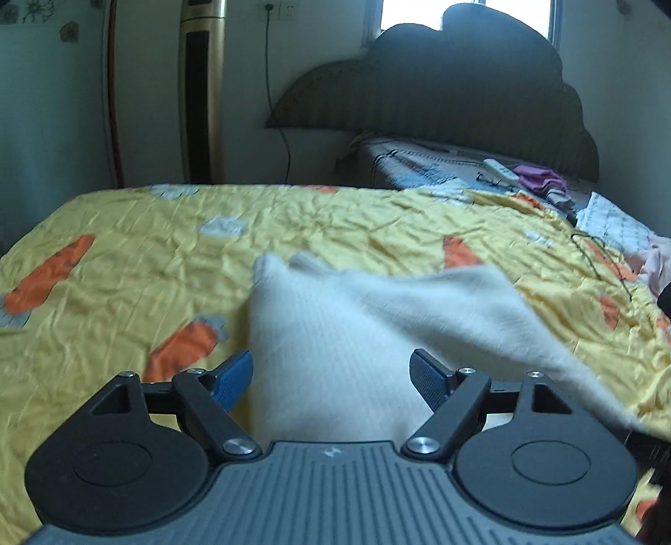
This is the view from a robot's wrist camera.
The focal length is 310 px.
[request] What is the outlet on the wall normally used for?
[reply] Powering electrical devices
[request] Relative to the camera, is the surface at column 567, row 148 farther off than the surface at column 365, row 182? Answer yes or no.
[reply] yes
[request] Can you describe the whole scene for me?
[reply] A bed with a yellow quilt patterned in orange and pale blue fills most of the view, with a white cloth lying on it in front of a dark gripper. Behind it is a dark, cloud-shaped headboard below a bright window, with various fabrics piled nearby. A tall, gold-and-black column stands against the pale wall on the left.
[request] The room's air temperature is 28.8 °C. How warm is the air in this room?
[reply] 28.8 °C
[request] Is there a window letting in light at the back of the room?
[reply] Yes, there is.
